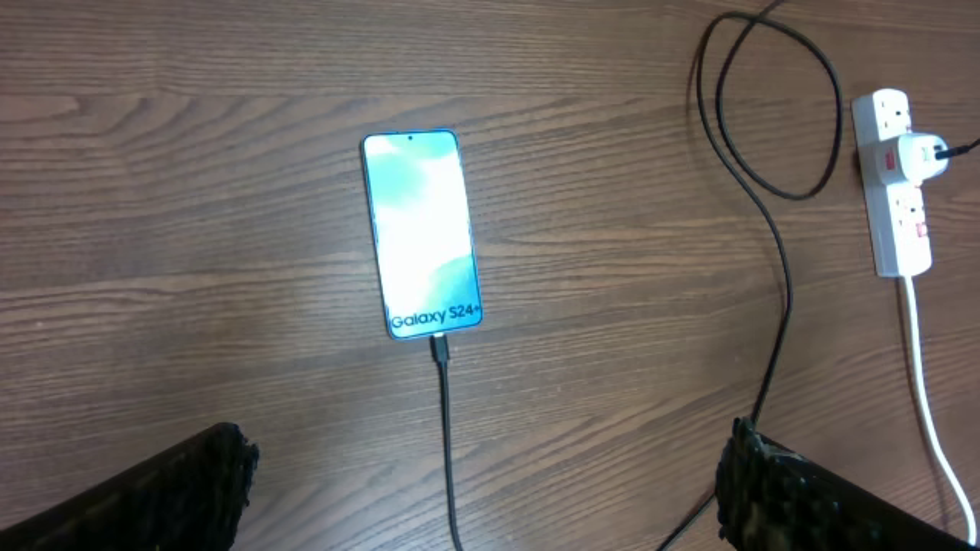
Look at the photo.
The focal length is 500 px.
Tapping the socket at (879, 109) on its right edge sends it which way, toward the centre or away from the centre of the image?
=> toward the centre
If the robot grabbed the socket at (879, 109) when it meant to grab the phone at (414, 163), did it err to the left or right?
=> right
